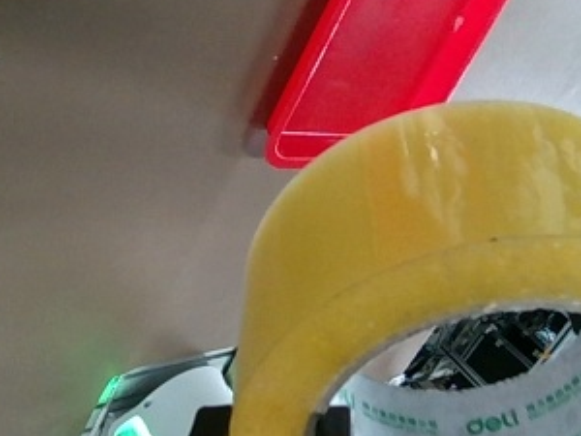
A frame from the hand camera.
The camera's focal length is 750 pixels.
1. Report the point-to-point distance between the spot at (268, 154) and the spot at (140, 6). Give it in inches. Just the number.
9.1
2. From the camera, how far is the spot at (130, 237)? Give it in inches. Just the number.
28.5
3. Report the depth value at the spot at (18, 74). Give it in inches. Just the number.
20.8
